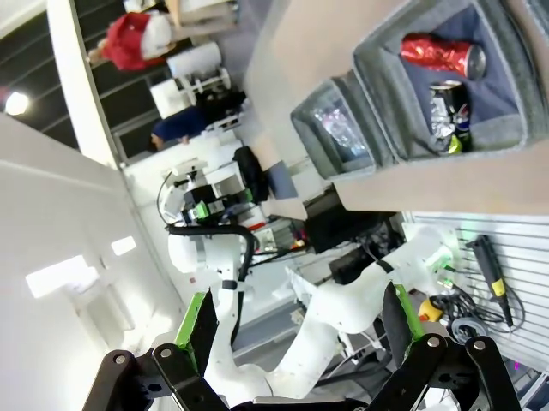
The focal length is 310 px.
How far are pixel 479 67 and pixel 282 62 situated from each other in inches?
27.53

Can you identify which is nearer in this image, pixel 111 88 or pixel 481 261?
pixel 481 261

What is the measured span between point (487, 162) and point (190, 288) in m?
5.685

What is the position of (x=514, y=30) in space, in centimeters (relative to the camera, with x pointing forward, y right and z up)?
(23.4, 27.5, 21.0)

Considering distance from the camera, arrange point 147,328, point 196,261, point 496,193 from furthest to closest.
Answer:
point 147,328 > point 196,261 > point 496,193

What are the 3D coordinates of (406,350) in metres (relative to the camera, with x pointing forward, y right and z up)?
(0.099, 0.048, -0.049)

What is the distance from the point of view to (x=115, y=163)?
523.5 centimetres

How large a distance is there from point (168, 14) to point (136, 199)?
3.566 m

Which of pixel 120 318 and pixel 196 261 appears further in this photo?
pixel 120 318

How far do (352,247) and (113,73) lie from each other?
563.6cm

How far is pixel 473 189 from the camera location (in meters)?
0.458

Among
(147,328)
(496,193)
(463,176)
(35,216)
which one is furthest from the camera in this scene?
(147,328)

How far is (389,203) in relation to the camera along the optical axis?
0.742m

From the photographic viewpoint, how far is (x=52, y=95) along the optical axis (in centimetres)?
483.3

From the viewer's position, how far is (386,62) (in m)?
0.497

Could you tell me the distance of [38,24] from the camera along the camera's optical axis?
14.887 feet

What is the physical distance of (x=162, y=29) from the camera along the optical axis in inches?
108.12

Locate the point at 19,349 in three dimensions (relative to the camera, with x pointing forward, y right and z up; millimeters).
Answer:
(1198, -1393, -747)

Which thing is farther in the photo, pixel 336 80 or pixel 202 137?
pixel 202 137

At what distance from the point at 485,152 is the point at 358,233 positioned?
5.636 ft

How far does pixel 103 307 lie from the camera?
8.355 feet

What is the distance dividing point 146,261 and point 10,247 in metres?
3.261

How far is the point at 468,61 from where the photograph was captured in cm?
31.8
